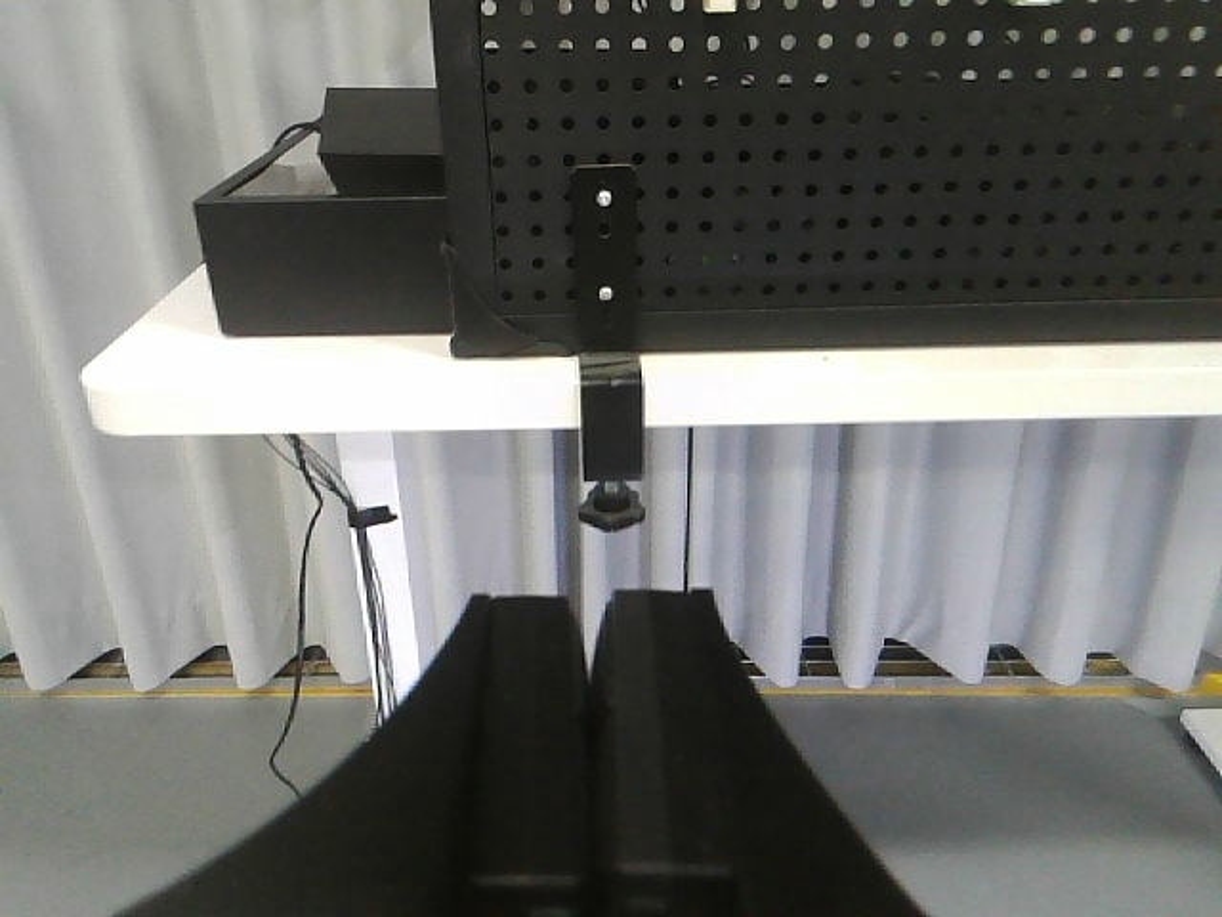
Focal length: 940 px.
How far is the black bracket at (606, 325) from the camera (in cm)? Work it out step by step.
Actual span ~ 18.2 cm
Endpoints: (602, 167), (613, 530)
Apparent span = sqrt((613 - 602)**2 + (530 - 167)**2) = 363 px
Distance = focal length * actual span / apparent span = 940 * 18.2 / 363 = 47.1 cm
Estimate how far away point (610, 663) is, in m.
0.100
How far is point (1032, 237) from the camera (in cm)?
44.9
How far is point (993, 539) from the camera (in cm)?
132.5
